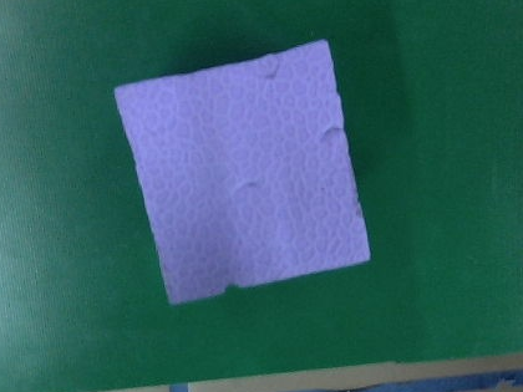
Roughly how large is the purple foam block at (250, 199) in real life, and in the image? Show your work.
Real size ≈ 7.0 cm
Opposite edges: (220, 66), (269, 282)
Apparent size = √((269 - 220)² + (282 - 66)²) = 221 px
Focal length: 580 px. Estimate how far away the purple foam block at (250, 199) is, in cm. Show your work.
Depth = focal length · real size / apparent size = 580 · 7.0 / 221 = 18.4 cm
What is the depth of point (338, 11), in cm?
20.7
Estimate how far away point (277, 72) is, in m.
0.178
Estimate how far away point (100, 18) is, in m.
0.203
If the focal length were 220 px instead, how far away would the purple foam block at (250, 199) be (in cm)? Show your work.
Depth = focal length · real size / apparent size = 220 · 7.0 / 221 = 7.0 cm
